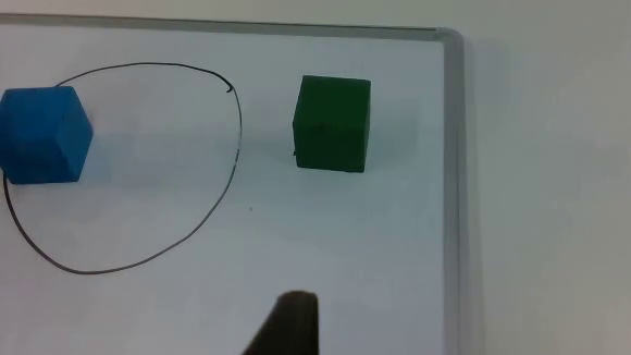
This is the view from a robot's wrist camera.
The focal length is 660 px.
width across the dark green matte cube at (332, 111)	5 cm
depth at the blue cube at (45, 123)	46 cm
